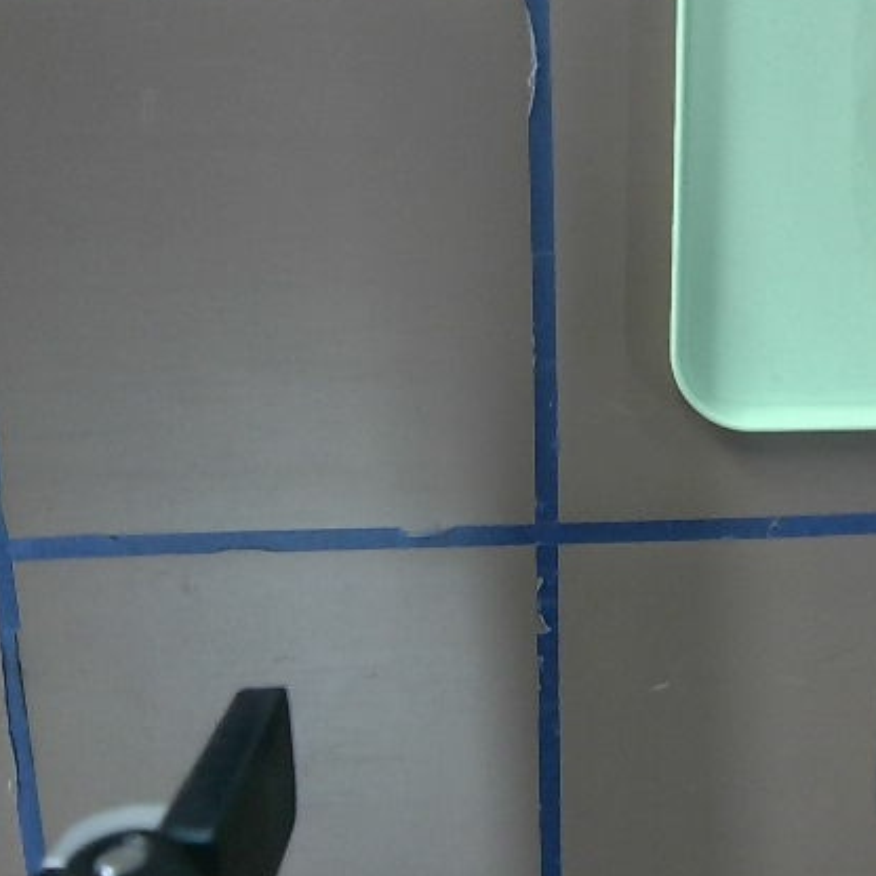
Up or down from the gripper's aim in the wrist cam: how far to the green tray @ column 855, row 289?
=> 6.0 centimetres up
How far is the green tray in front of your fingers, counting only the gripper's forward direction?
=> approx. 27.8 centimetres
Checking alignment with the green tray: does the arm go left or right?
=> right
